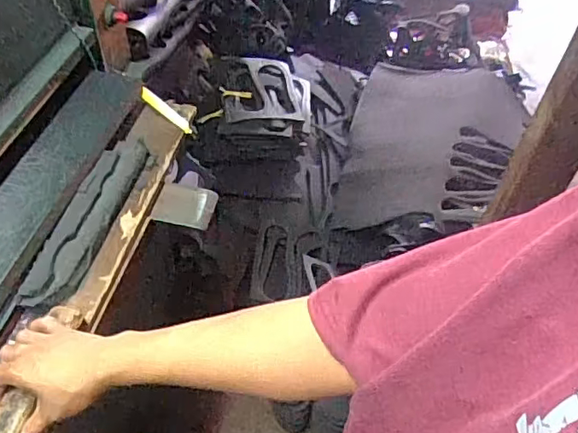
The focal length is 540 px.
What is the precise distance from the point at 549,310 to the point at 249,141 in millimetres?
1544

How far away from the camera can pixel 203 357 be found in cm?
46.1

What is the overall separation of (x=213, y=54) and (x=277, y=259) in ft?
2.772

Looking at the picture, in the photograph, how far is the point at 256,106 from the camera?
5.961ft

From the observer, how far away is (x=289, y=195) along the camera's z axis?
1821 millimetres

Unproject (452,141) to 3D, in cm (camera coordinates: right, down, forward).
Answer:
(60.6, -28.1, 201.5)

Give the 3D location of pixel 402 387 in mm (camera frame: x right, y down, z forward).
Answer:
(76, 114, 361)

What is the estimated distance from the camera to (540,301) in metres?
0.296

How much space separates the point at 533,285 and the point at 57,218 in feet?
1.879

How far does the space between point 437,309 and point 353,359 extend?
0.242ft

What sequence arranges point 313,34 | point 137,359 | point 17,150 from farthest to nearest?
point 313,34 → point 17,150 → point 137,359

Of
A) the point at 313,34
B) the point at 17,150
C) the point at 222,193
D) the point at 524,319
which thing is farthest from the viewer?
the point at 313,34

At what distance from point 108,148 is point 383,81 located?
4.872 ft

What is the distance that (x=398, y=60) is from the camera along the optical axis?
7.405ft

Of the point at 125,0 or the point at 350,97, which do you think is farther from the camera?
the point at 350,97

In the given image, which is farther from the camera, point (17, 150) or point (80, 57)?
point (80, 57)

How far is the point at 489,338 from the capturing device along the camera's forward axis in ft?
1.035

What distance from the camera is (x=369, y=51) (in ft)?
9.047

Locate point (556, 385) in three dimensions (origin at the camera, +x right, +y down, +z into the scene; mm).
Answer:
(130, 83, 265)

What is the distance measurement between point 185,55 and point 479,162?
1.109 m

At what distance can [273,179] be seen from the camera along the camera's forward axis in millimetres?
1810

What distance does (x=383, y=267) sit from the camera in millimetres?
403

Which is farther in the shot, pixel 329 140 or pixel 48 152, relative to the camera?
pixel 329 140
